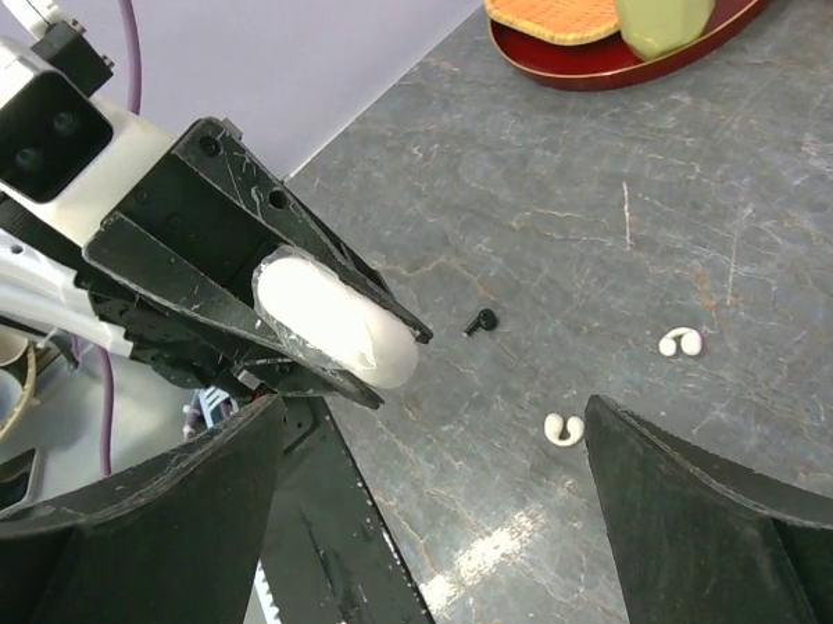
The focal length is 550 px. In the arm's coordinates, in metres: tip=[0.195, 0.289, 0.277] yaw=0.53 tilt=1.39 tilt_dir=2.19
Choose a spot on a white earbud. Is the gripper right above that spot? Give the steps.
White earbud: pixel (553, 426)
Where the gripper would land: (610, 538)
Gap right in the image ≈ -0.027 m
Gap up in the image ≈ 0.078 m
Image right, in the arm's axes = (cos(yaw), sin(yaw)) = (cos(0.53), sin(0.53)) = (0.863, 0.506)
Image up, in the arm's axes = (-sin(yaw), cos(yaw)) = (-0.506, 0.863)
Move = gap right × image right + gap up × image up = -0.027 × (0.863, 0.506) + 0.078 × (-0.506, 0.863) = (-0.063, 0.054) m
New position = tip + move = (0.195, 0.289) + (-0.063, 0.054) = (0.132, 0.343) m
Length of the move = √((-0.063)² + 0.054²) = 0.083 m
Lined up (within 0.02 m)? 0.083 ≥ 0.02, so no
